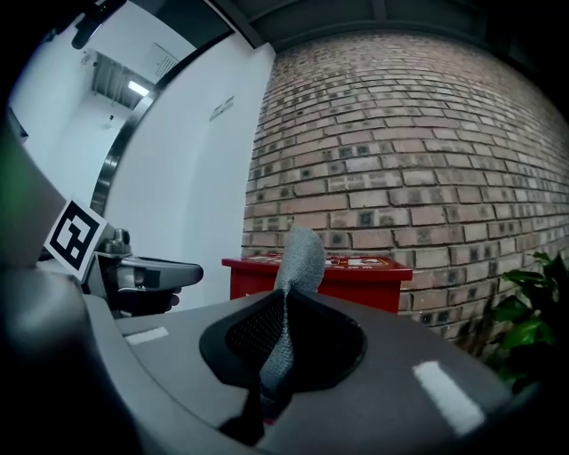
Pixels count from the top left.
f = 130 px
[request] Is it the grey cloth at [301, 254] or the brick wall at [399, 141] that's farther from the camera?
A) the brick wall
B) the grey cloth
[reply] A)
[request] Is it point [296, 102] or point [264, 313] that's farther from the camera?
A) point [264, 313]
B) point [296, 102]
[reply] B)
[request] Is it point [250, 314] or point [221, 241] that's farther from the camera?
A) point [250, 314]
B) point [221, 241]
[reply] B)
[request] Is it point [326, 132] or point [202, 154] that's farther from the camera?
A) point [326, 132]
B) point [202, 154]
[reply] B)
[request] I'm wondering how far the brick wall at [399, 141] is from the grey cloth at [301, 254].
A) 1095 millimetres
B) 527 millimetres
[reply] B)
